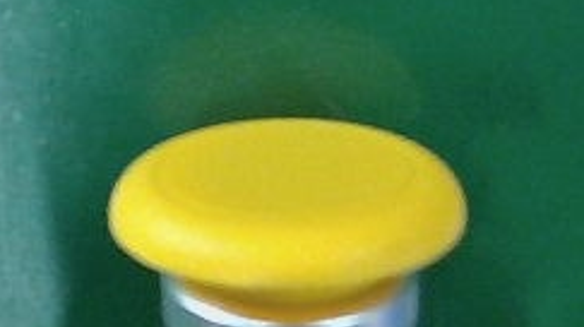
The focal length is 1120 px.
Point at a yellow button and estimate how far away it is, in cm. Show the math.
Pixel: (287, 220)
Opposite edges: (109, 218), (465, 218)
Apparent size = 465 - 109 = 356 px
True size ~ 4.1 cm
Distance = focal length * true size / apparent size = 1120 * 4.1 / 356 = 12.9 cm
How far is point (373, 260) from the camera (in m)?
0.121
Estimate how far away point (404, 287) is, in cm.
12.9
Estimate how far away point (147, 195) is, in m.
0.131
